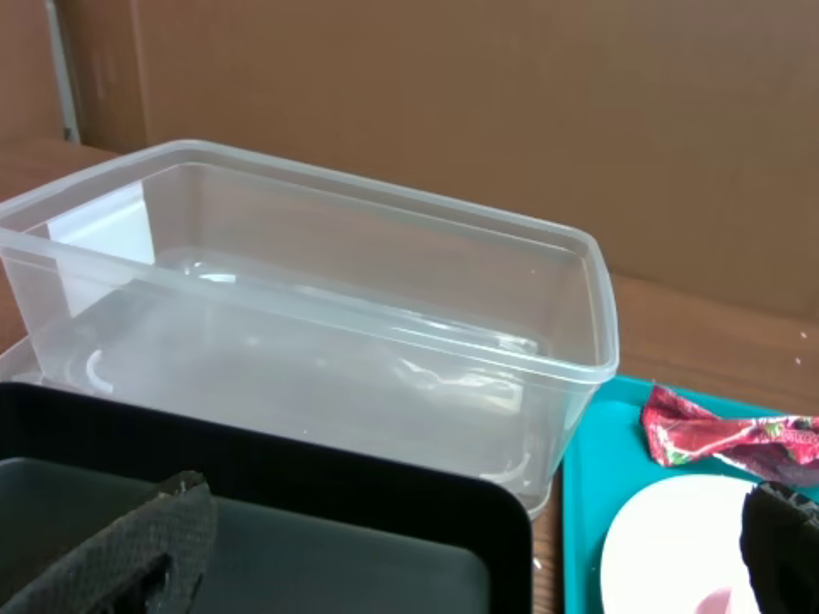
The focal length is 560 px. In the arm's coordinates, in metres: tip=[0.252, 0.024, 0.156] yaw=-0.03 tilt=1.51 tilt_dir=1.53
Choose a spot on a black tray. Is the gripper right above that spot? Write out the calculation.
Black tray: at (360, 534)
Going straight down, the gripper lands: below the picture
Offset right in the picture ≈ -0.022 m
Offset up in the picture ≈ 0.114 m
Picture right, in the arm's axes = (cos(yaw), sin(yaw)) = (cos(-0.03), sin(-0.03)) = (1.000, -0.030)
Picture up, in the arm's axes = (-sin(yaw), cos(yaw)) = (0.030, 1.000)
Move = offset right * picture right + offset up * picture up = -0.022 * (1.000, -0.030) + 0.114 * (0.030, 1.000) = (-0.019, 0.115) m
Goal = tip + move = (0.252, 0.024) + (-0.019, 0.115) = (0.233, 0.139) m
Distance to move = sqrt((-0.019)^2 + 0.115^2) = 0.117 m
Lined up (within 0.02 m)? 0.117 >= 0.02, so no
